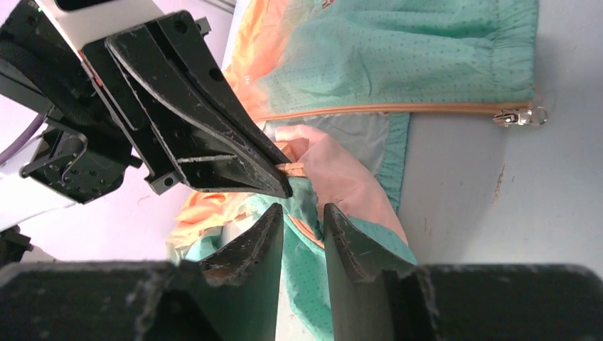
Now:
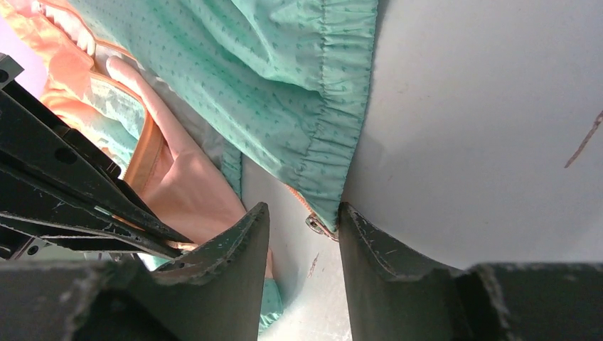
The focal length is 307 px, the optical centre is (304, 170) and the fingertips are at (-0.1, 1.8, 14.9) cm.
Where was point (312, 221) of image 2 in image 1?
[505, 116]
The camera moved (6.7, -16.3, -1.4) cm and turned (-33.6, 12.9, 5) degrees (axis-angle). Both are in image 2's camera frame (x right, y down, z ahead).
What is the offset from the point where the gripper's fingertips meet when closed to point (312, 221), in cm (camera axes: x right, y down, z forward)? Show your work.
In image 1: (505, 116)
Lens distortion: small
With the camera's turn undone = (505, 116) rotated by (33.6, -12.9, -5) degrees = (451, -117)
Shift in y = -117 - 221 = -338 px
Pixels from centre = -117 - 170 = -287 px
Depth = (focal length · move down - pixels from centre · move ahead) / shift = (307 · (-16.3) - (-287) · (-1.4)) / (-338) = (-5004.1 - 401.8) / (-338) = -5405.9 / (-338) = 16.0 cm
Right of the camera = (x - centre x) · depth / focal length = (312 - 304) · 16.0 / 307 = 0.4 cm
Down from the camera = (y - centre y) · depth / focal length = (221 - 170) · 16.0 / 307 = 2.7 cm
From the fingertips = (right, down, depth) - fingertips = (0.4, 2.7, 16.0) - (-0.1, 1.8, 14.9) = (0.5, 0.9, 1.1) cm
Is that point where the fingertips would close? maybe
